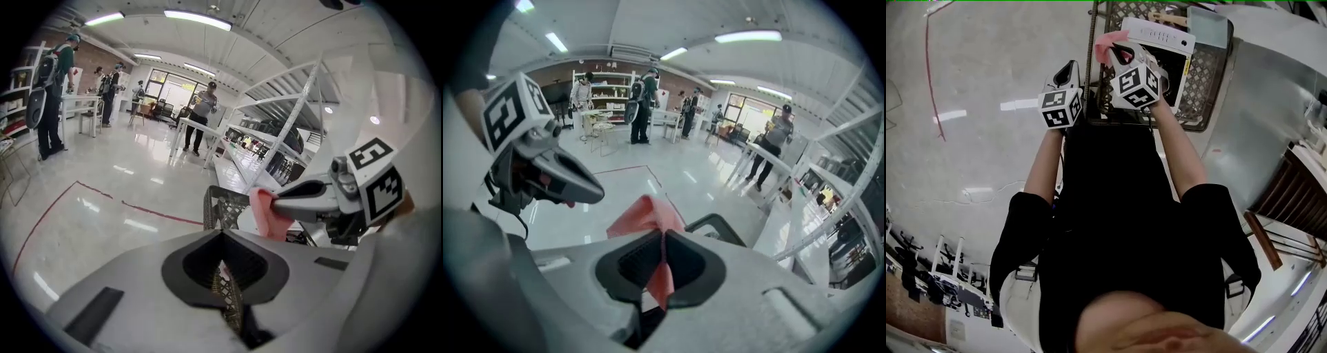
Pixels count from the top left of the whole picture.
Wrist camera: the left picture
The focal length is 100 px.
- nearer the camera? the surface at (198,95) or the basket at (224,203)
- The basket at (224,203).
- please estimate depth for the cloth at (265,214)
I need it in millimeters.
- 140 millimeters.
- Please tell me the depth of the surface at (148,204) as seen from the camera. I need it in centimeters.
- 91.7 centimeters.
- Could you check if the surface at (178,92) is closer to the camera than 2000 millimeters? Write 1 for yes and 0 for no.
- 0
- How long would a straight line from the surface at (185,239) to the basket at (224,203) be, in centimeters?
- 36.4 centimeters.
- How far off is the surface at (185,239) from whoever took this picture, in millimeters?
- 75 millimeters.
